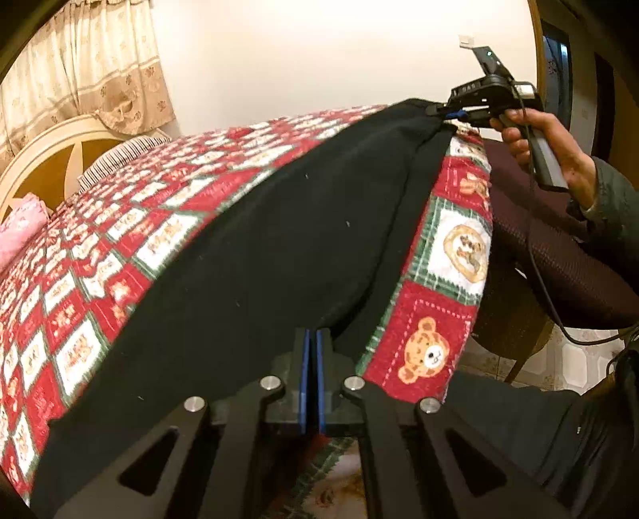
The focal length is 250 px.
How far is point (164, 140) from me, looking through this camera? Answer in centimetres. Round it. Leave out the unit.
109
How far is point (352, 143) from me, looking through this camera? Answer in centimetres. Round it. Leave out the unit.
24
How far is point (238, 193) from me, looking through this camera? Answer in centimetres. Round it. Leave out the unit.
25
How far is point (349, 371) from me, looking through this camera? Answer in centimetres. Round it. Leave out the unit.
9
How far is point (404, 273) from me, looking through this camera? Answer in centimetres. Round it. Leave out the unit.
16
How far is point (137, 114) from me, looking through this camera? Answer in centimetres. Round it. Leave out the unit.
110
